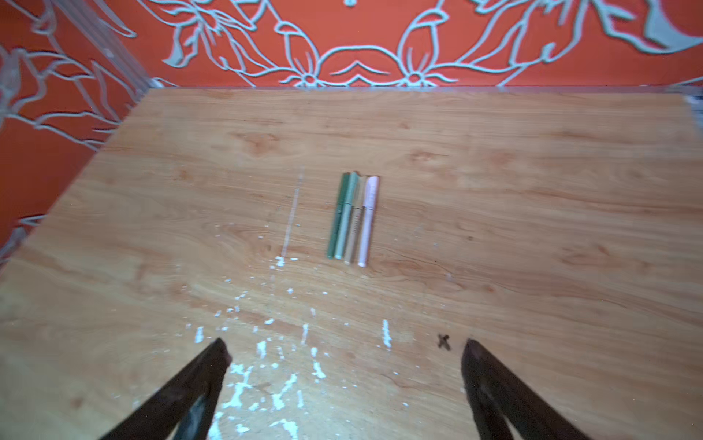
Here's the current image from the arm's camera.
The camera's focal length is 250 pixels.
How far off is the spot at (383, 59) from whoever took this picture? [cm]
48.5 cm or so.
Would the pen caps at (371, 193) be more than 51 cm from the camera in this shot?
No
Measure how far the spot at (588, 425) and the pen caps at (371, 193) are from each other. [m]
Straight line: 0.322 m.
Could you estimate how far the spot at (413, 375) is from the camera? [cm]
Estimated at 27.4 cm.
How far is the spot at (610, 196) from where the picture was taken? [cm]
Roughly 32.3 cm.
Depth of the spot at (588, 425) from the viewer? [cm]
23.1 cm, roughly.
